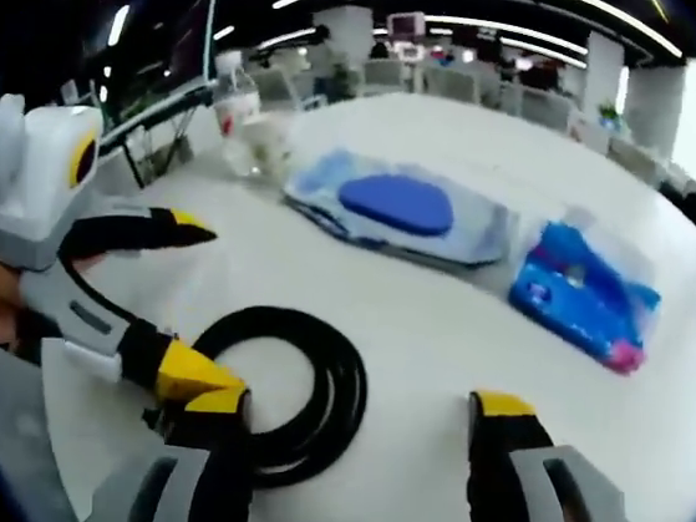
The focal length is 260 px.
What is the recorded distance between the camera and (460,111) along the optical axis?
23.91 inches

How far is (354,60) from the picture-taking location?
8.247 feet

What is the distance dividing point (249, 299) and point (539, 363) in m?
0.197

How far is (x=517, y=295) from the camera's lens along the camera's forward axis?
5.94 inches

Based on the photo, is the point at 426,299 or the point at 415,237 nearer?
the point at 426,299

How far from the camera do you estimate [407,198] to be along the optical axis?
0.755ft

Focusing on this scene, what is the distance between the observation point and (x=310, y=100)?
175.9 centimetres

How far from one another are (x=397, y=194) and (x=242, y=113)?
0.219 meters

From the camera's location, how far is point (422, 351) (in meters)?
0.139

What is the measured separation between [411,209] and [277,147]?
161 millimetres

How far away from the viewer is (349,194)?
0.795 ft

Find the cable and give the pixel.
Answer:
(288, 391)

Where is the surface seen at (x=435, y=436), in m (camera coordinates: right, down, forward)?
(0.042, 0.085, 0.103)

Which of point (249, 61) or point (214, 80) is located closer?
point (214, 80)

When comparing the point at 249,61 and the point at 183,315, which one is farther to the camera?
the point at 249,61

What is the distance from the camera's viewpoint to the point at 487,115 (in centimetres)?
60.6

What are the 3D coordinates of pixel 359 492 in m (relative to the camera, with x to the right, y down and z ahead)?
(0.004, 0.105, 0.086)

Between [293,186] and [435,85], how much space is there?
2.362 meters
